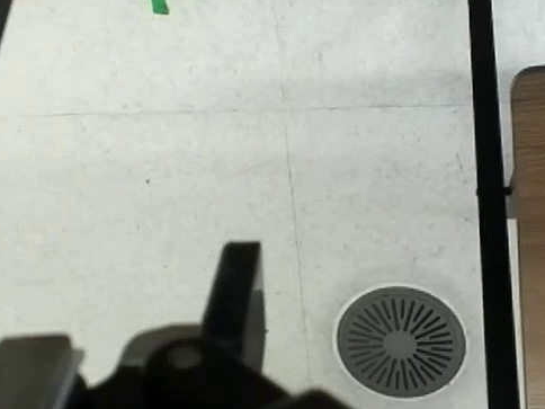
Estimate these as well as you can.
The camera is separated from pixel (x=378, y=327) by 5.2 feet.
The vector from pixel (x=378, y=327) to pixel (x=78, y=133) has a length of 2.2 feet.
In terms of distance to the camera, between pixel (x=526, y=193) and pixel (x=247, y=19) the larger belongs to pixel (x=247, y=19).
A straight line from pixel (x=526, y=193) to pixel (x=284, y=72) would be 2.8 feet long.
